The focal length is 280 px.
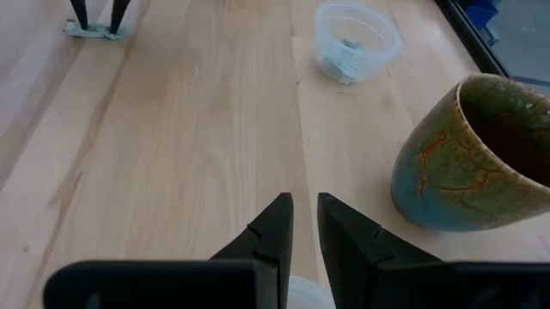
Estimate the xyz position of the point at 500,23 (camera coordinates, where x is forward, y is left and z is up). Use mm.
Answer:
(2583, -2091, 1243)

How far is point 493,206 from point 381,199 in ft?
0.315

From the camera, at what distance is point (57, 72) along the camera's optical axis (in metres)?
0.266

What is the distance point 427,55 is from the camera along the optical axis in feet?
1.379

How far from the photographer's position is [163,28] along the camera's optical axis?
13.10 inches

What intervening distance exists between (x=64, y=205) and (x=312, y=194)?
19.3cm

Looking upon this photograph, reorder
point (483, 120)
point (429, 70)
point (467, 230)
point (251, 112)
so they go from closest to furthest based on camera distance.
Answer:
point (467, 230)
point (483, 120)
point (251, 112)
point (429, 70)

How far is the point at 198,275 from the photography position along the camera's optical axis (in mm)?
35

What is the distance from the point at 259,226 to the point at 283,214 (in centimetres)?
1.1

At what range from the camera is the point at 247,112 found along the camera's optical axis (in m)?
0.287

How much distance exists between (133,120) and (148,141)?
27mm

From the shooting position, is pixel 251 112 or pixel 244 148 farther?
pixel 251 112

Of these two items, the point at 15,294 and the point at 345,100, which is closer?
the point at 15,294

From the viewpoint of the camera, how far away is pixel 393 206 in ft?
0.851

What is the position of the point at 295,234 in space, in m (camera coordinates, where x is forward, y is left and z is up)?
(0.227, -0.015, -0.063)

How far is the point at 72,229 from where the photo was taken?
195 millimetres

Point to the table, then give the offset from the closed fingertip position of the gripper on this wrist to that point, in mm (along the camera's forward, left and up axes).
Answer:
[198, 129], offset (154, 84, 44)

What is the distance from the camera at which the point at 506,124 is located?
0.733ft
